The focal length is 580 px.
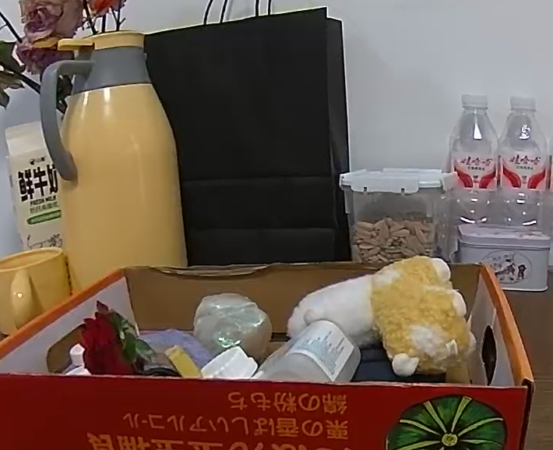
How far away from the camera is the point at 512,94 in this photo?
0.696m

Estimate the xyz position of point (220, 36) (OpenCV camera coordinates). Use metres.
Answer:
(-0.072, -0.234, 0.684)

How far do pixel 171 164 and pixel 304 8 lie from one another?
292mm

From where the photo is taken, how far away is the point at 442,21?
70.4cm

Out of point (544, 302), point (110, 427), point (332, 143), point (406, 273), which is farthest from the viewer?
point (332, 143)

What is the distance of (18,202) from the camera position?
0.700 meters

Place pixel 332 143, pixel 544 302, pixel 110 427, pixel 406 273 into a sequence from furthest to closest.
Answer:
1. pixel 332 143
2. pixel 544 302
3. pixel 406 273
4. pixel 110 427

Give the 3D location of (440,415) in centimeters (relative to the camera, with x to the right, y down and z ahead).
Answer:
(7.5, 8.6, 24.8)

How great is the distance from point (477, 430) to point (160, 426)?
0.530 ft

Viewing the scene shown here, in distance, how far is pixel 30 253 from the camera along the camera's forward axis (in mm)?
661

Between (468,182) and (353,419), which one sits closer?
(353,419)

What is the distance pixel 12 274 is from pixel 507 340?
49.2cm

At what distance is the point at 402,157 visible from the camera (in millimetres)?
752

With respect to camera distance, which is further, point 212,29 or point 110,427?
point 212,29

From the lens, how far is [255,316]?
1.400ft

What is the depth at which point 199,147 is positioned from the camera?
2.340 ft

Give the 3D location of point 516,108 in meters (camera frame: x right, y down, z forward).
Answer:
(0.290, -0.161, 0.680)

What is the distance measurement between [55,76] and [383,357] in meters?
0.419

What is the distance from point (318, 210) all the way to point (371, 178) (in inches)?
3.05

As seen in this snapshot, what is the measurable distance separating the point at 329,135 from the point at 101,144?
248mm

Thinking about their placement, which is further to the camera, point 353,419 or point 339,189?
point 339,189

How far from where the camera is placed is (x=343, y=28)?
0.741 metres

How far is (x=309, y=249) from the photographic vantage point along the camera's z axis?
68.5 centimetres
